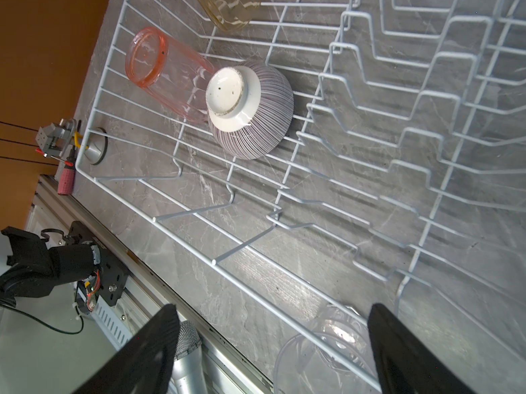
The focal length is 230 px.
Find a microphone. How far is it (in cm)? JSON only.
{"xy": [187, 366], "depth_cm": 28.5}
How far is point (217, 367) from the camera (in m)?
0.310
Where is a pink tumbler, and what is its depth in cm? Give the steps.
Location: (167, 68)
Opposite edges: (156, 99), (190, 48)
Apparent size = sqrt((190 - 156)^2 + (99 - 48)^2) = 61 px
True size: about 7.0 cm
Depth = focal length * true size / apparent size = 230 * 7.0 / 61 = 26.4 cm
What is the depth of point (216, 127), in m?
0.257
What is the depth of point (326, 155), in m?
0.272
